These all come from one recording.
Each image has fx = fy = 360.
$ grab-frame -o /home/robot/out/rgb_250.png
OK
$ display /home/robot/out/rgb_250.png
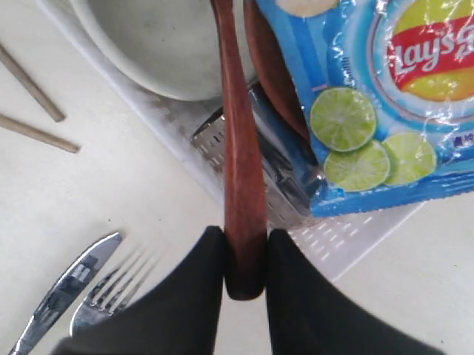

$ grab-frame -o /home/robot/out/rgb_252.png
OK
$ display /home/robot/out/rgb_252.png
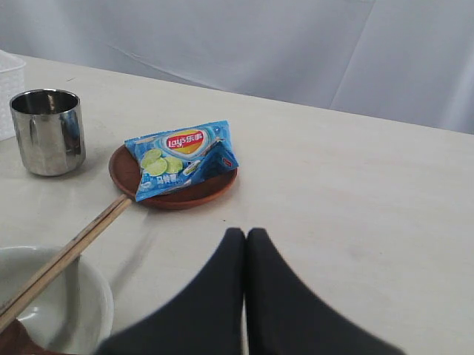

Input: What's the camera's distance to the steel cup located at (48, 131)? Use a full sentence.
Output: The range from the camera to the steel cup located at (48, 131) is 38.1 centimeters.
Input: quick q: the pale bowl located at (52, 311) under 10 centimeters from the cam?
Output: No.
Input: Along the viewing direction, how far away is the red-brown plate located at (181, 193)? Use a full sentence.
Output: Looking through the camera, the red-brown plate located at (181, 193) is about 40.9 centimeters away.
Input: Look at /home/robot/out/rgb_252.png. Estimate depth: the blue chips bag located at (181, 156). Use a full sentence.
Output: By my estimate, the blue chips bag located at (181, 156) is 39.6 centimeters from the camera.
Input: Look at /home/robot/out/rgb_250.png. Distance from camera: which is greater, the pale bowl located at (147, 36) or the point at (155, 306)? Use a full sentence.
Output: Between the pale bowl located at (147, 36) and the point at (155, 306), the one lying at greater depth is the pale bowl located at (147, 36).
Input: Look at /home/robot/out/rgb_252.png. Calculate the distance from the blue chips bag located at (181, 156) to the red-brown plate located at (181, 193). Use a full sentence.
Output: Between the blue chips bag located at (181, 156) and the red-brown plate located at (181, 193), the distance is 4.3 centimeters.
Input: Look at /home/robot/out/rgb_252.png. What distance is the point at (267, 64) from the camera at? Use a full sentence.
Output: The distance between the lens and the point at (267, 64) is 91.8 centimeters.
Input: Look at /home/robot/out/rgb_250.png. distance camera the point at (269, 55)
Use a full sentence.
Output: Measured from the camera, the point at (269, 55) is 14.9 centimeters away.
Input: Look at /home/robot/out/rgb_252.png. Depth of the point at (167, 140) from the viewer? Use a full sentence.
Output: The point at (167, 140) lies at roughly 41.0 centimeters from the camera.
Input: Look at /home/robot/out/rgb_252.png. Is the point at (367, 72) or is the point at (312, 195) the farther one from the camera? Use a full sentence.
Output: When the point at (367, 72) and the point at (312, 195) are compared by camera distance, the farther is the point at (367, 72).
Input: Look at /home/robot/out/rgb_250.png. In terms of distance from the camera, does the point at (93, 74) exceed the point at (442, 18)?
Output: Yes.
